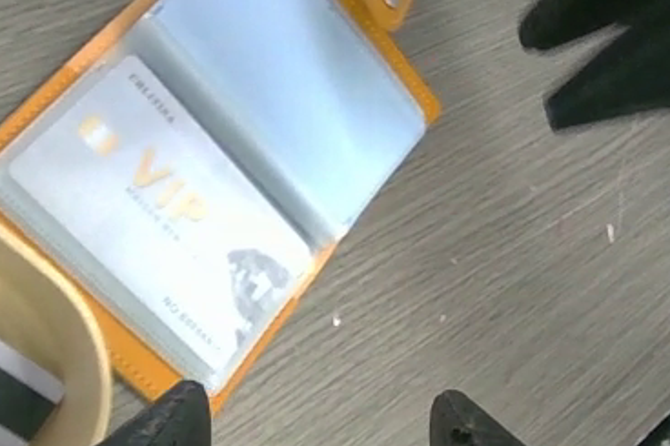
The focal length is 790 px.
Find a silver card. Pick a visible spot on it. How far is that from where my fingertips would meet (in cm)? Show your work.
Where the fingertips would meet: at (316, 402), depth ≈ 14.9 cm
Silver card: at (111, 182), depth ≈ 22.9 cm
Forward = object depth − fingertip depth = 22.9 − 14.9 = 8.0 cm
Right of the fingertips ≈ -6.1 cm
Down from the fingertips ≈ -5.4 cm
Distance = √(forward² + right² + down²) = √(8.0² + (-6.1)² + (-5.4)²) = 11.4 cm
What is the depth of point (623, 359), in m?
0.37
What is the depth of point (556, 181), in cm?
34.7
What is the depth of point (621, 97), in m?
0.19
